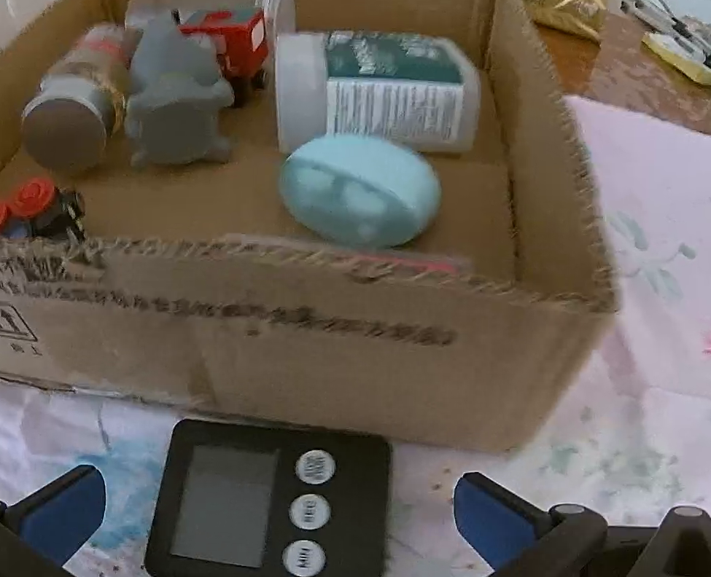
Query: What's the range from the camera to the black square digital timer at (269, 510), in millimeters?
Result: 144 mm
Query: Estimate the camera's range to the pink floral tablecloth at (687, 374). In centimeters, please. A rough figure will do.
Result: 19 cm
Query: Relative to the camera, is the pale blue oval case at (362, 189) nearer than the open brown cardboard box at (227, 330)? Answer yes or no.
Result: No
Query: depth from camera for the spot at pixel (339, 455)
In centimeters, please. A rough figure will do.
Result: 15 cm
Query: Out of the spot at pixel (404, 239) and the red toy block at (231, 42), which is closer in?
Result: The spot at pixel (404, 239)
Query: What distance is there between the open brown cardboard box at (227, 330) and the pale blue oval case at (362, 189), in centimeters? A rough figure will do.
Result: 8 cm
